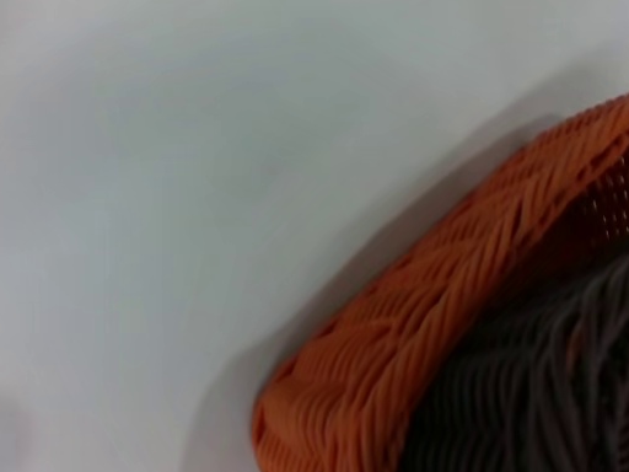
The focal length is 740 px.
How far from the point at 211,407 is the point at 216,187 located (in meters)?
0.077

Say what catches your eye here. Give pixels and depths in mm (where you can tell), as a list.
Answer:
- brown basket (576,407)
- orange basket (404,358): 201 mm

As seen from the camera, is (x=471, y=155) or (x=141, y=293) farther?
(x=471, y=155)

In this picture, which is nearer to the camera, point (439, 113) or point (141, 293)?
point (141, 293)

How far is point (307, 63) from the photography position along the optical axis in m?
0.273

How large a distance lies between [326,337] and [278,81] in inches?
3.69

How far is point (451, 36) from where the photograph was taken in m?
0.326

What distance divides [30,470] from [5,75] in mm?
112

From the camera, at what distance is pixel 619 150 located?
268 mm

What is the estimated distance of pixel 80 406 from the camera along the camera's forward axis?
0.229 metres

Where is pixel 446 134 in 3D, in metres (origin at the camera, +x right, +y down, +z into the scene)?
(0.059, -0.045, 0.332)

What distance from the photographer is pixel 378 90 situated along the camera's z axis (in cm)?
29.9

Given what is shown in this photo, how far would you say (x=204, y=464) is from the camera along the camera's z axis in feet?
0.860

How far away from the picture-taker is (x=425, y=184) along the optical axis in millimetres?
326

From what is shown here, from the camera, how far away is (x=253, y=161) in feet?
0.858

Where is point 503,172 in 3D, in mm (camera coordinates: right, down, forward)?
(85, -28, 332)

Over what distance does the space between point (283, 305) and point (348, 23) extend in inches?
4.32
